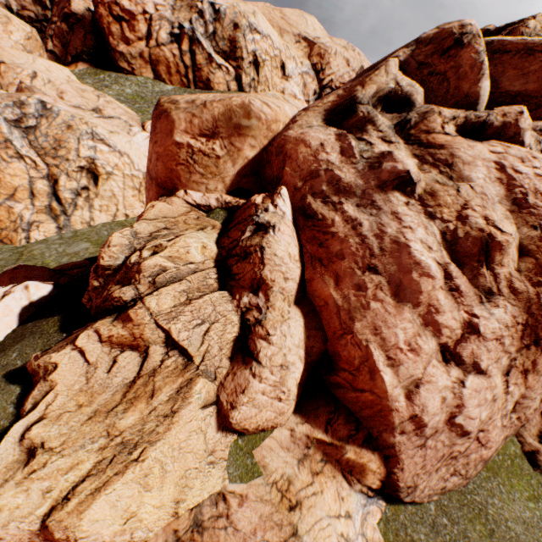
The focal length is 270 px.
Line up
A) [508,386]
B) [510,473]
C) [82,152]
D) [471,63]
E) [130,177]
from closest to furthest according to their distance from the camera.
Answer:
[508,386], [510,473], [471,63], [82,152], [130,177]

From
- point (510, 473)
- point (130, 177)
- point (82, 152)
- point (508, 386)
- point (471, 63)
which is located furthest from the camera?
point (130, 177)

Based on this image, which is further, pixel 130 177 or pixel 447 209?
pixel 130 177

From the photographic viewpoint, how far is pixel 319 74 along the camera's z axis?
64.0m

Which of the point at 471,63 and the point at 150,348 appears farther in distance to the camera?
the point at 471,63

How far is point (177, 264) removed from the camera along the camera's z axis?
19.9 ft

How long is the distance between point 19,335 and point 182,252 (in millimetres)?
4774

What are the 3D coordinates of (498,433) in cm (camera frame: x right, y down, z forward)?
(474, 338, 565)

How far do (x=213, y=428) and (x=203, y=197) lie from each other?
221 inches

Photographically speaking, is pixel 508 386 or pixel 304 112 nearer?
pixel 508 386

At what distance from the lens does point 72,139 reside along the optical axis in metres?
17.7

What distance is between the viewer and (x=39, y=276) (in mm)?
12508

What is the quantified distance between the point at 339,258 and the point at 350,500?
469cm

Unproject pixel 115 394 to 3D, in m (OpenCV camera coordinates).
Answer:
(-3.10, 2.46, 5.41)

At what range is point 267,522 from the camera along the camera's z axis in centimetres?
465

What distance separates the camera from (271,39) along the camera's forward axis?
5353 centimetres

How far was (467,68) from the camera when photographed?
765cm

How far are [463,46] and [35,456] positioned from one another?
13.7 metres

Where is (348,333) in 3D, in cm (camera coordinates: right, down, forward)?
(160, 129, 560)

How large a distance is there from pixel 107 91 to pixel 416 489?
187ft

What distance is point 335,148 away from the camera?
6652 mm

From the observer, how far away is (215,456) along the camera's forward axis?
5.28 m

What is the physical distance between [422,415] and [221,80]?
60514mm
